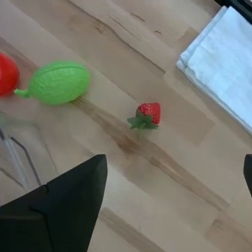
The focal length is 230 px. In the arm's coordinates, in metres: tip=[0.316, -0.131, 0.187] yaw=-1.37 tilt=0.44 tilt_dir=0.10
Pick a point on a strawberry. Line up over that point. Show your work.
Strawberry: pixel (148, 114)
Going straight down, the gripper lands at: (161, 151)
Offset right in the picture ≈ -0.017 m
Offset up in the picture ≈ 0.045 m
Picture right, in the arm's axes = (cos(yaw), sin(yaw)) = (cos(-1.37), sin(-1.37)) = (0.199, -0.980)
Picture up, in the arm's axes = (-sin(yaw), cos(yaw)) = (0.980, 0.199)
Move = offset right × picture right + offset up × picture up = -0.017 × (0.199, -0.980) + 0.045 × (0.980, 0.199) = (0.041, 0.026) m
Goal = tip + move = (0.316, -0.131) + (0.041, 0.026) = (0.357, -0.105) m
Length of the move = √(0.041² + 0.026²) = 0.049 m
Lined up before moving (within 0.02 m)? 0.049 ≥ 0.02, so no
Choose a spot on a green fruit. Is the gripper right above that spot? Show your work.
Green fruit: pixel (60, 82)
Going straight down, the gripper lands at: (161, 151)
Offset right in the picture ≈ -0.117 m
Offset up in the picture ≈ 0.078 m
Picture right, in the arm's axes = (cos(yaw), sin(yaw)) = (cos(-1.37), sin(-1.37)) = (0.199, -0.980)
Picture up, in the arm's axes = (-sin(yaw), cos(yaw)) = (0.980, 0.199)
Move = offset right × picture right + offset up × picture up = -0.117 × (0.199, -0.980) + 0.078 × (0.980, 0.199) = (0.053, 0.130) m
Goal = tip + move = (0.316, -0.131) + (0.053, 0.130) = (0.369, -0.001) m
Length of the move = √(0.053² + 0.130²) = 0.140 m
Lined up (within 0.02 m)? 0.140 ≥ 0.02, so no
